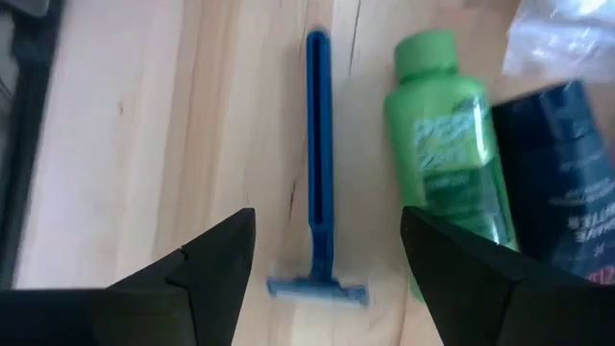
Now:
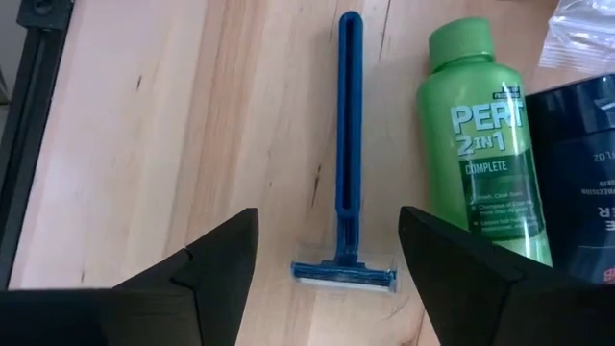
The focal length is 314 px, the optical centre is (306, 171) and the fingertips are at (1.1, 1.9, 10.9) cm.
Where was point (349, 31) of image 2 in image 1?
[315, 50]
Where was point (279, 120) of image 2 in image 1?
[253, 136]
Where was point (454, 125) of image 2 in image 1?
[416, 139]
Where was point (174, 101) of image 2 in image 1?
[155, 118]
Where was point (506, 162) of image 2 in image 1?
[468, 176]
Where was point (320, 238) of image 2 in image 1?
[295, 254]
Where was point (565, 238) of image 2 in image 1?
[538, 249]
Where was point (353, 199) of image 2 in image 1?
[325, 213]
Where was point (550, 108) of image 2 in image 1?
[516, 117]
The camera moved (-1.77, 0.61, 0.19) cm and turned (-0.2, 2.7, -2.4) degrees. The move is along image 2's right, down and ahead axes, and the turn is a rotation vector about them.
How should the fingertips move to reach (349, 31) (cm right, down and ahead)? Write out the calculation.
Match in image 1: (315, 50)
Lens distortion: small
Corrected for the turn = (315, 50) rotated by (0.2, -2.7, 2.4) degrees = (305, 49)
Parallax in x = 305 - 349 = -44 px
Pixels from centre = 305 - 306 = -1 px
Depth = (focal length × move right - pixels from centre × move ahead) / parallax = (314 × (-1.77) - (-1) × 0.19) / (-44) = (-555.78 - (-0.19)) / (-44) = -555.59 / (-44) = 12.6 cm
Right of the camera = (x - centre x) × depth / focal length = (349 - 306) × 12.6 / 314 = 1.7 cm
Down from the camera = (y - centre y) × depth / focal length = (31 - 171) × 12.6 / 314 = -5.6 cm
From the fingertips = (right, down, depth) - fingertips = (1.7, -5.6, 12.6) - (1.1, 1.9, 10.9) = (0.6, -7.5, 1.7) cm
Between the fingers? no
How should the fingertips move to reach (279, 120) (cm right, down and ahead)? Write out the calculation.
Match in image 1: (253, 136)
Lens distortion: small
Corrected for the turn = (253, 136) rotated by (0.2, -2.7, 2.4) degrees = (239, 132)
Parallax in x = 239 - 279 = -40 px
Pixels from centre = 239 - 306 = -67 px
Depth = (focal length × move right - pixels from centre × move ahead) / parallax = (314 × (-1.77) - (-67) × 0.19) / (-40) = (-555.78 - (-12.73)) / (-40) = -543.05 / (-40) = 13.6 cm
Right of the camera = (x - centre x) × depth / focal length = (279 - 306) × 13.6 / 314 = -1.2 cm
Down from the camera = (y - centre y) × depth / focal length = (120 - 171) × 13.6 / 314 = -2.2 cm
From the fingertips = (right, down, depth) - fingertips = (-1.2, -2.2, 13.6) - (1.1, 1.9, 10.9) = (-2.3, -4.1, 2.7) cm
Between the fingers? no
